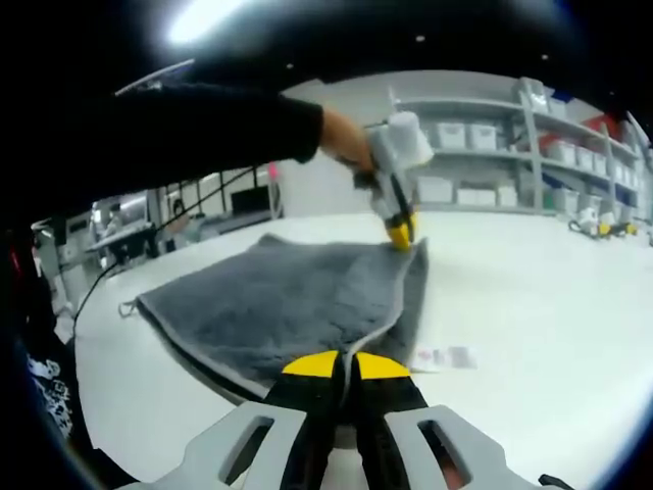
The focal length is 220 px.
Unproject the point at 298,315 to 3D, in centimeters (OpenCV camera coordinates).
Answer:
(-3.7, 5.4, 18.3)

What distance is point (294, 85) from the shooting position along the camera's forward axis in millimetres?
2419

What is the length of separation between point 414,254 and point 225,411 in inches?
11.25

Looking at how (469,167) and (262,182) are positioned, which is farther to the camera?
(262,182)

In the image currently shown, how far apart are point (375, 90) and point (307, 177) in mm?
1559

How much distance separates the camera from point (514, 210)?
1.677m

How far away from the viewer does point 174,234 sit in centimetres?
237.2

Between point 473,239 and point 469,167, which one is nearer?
point 473,239

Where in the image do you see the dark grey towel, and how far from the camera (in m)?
(275,301), 0.213 m

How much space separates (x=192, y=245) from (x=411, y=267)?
2.829 ft

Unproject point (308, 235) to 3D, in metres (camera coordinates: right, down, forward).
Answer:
(-0.092, -0.055, 0.619)

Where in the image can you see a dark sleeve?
(204, 128)

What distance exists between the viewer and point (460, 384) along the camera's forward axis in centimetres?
9.8

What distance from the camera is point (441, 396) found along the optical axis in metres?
0.094

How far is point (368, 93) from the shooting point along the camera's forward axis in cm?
228.3

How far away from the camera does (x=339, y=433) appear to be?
8.1cm

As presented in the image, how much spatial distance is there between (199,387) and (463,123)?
3.006m

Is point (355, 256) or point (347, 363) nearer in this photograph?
point (347, 363)

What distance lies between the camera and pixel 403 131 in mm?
227

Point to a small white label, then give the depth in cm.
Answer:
(444,357), 12.4 cm
